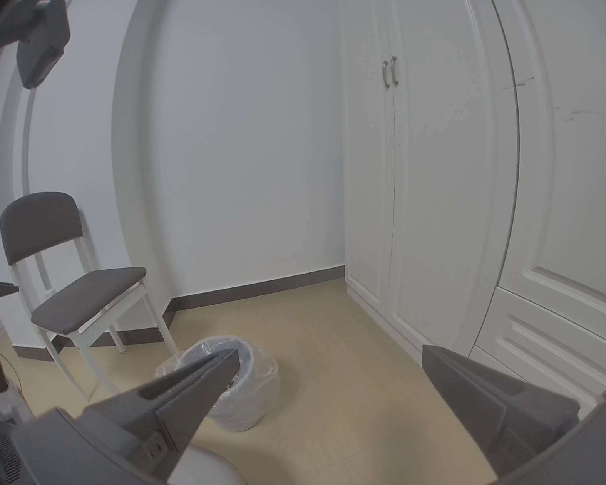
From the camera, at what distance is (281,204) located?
3.744ft

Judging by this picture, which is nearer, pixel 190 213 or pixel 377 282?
pixel 377 282

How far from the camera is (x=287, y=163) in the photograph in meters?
1.086

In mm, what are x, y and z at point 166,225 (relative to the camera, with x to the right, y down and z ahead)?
(-748, -97, 989)

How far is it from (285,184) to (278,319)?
0.737m

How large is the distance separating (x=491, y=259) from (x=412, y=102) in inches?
19.74

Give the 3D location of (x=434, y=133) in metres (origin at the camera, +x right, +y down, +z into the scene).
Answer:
(0.350, -0.305, 0.437)

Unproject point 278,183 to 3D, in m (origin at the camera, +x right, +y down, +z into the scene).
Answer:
(-0.142, -0.329, 1.104)

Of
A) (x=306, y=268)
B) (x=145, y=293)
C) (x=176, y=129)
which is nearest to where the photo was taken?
(x=145, y=293)

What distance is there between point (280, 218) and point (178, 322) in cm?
84.7

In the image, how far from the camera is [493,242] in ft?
1.076

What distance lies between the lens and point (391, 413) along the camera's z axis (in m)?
0.459

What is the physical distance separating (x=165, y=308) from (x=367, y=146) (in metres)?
1.296

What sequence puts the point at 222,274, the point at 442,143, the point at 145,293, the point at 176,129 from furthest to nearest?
the point at 222,274, the point at 176,129, the point at 145,293, the point at 442,143

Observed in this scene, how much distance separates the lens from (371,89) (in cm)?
64.7

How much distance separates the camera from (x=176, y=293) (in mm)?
1092

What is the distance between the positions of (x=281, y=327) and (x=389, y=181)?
0.815 meters

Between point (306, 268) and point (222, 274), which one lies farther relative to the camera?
point (306, 268)

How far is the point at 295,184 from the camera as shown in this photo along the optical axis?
1132 mm

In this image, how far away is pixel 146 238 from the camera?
910 mm

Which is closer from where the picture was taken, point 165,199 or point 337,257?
point 165,199

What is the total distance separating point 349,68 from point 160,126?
97.9 cm

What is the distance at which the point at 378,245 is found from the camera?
78.5 cm
